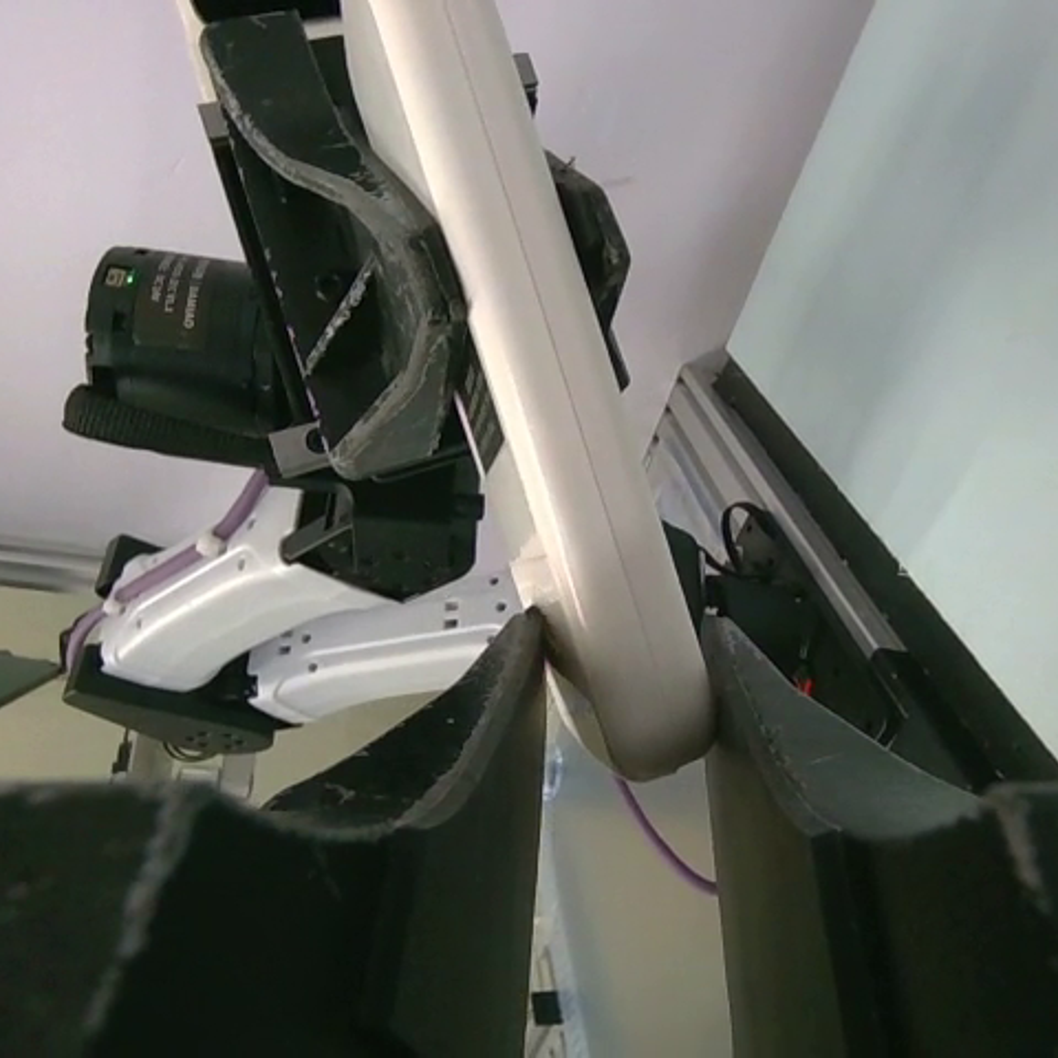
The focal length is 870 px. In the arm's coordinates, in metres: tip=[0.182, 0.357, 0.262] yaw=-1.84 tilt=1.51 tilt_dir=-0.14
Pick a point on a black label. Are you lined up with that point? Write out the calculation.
Black label: at (173, 298)
Spot straight below the gripper: right of the image
Offset right in the image ≈ -0.095 m
Offset up in the image ≈ 0.126 m
Image right, in the arm's axes = (cos(yaw), sin(yaw)) = (cos(-1.84), sin(-1.84)) = (-0.266, -0.964)
Image up, in the arm's axes = (-sin(yaw), cos(yaw)) = (0.964, -0.266)
Move = offset right · image right + offset up · image up = -0.095 · (-0.266, -0.964) + 0.126 · (0.964, -0.266) = (0.147, 0.058) m
Target = tip + move = (0.182, 0.357) + (0.147, 0.058) = (0.329, 0.415) m
Length of the move = √(0.147² + 0.058²) = 0.158 m
Lined up (within 0.02 m)? 0.158 ≥ 0.02, so no
